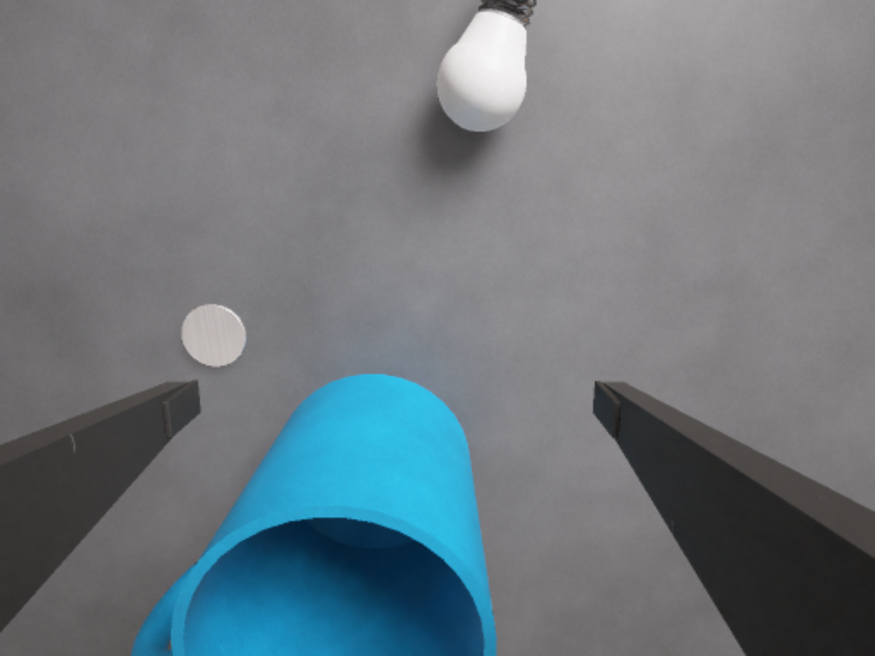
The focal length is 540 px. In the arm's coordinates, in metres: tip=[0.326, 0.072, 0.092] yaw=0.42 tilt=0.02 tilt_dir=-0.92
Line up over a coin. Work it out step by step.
Coin: pixel (214, 335)
Spot straight below the gripper: (407, 338)
Offset right in the image ~ -0.073 m
Offset up in the image ~ 0.002 m
Image right, in the arm's axes = (cos(yaw), sin(yaw)) = (cos(0.42), sin(0.42)) = (0.913, 0.408)
Image up, in the arm's axes = (-sin(yaw), cos(yaw)) = (-0.408, 0.913)
Move = offset right * image right + offset up * image up = -0.073 * (0.913, 0.408) + 0.002 * (-0.408, 0.913) = (-0.067, -0.028) m
Goal = tip + move = (0.326, 0.072) + (-0.067, -0.028) = (0.259, 0.044) m
Length of the move = sqrt((-0.067)**2 + (-0.028)**2) = 0.073 m
Lined up to begin with (within 0.02 m)? 0.073 >= 0.02, so no
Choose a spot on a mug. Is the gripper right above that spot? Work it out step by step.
Mug: pixel (342, 564)
Spot straight below the gripper: (407, 338)
Offset right in the image ~ -0.025 m
Offset up in the image ~ -0.087 m
Image right, in the arm's axes = (cos(yaw), sin(yaw)) = (cos(0.42), sin(0.42)) = (0.913, 0.408)
Image up, in the arm's axes = (-sin(yaw), cos(yaw)) = (-0.408, 0.913)
Move = offset right * image right + offset up * image up = -0.025 * (0.913, 0.408) + (-0.087) * (-0.408, 0.913) = (0.013, -0.090) m
Goal = tip + move = (0.326, 0.072) + (0.013, -0.090) = (0.339, -0.018) m
Length of the move = sqrt(0.013**2 + (-0.090)**2) = 0.091 m
Lined up (within 0.02 m)? 0.091 >= 0.02, so no
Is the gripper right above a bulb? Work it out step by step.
Bulb: pixel (487, 67)
Spot straight below the gripper: (407, 338)
Offset right in the image ~ 0.026 m
Offset up in the image ~ 0.090 m
Image right, in the arm's axes = (cos(yaw), sin(yaw)) = (cos(0.42), sin(0.42)) = (0.913, 0.408)
Image up, in the arm's axes = (-sin(yaw), cos(yaw)) = (-0.408, 0.913)
Move = offset right * image right + offset up * image up = 0.026 * (0.913, 0.408) + 0.090 * (-0.408, 0.913) = (-0.013, 0.093) m
Goal = tip + move = (0.326, 0.072) + (-0.013, 0.093) = (0.313, 0.165) m
Length of the move = sqrt((-0.013)**2 + 0.093**2) = 0.094 m
Lined up (within 0.02 m)? 0.094 >= 0.02, so no
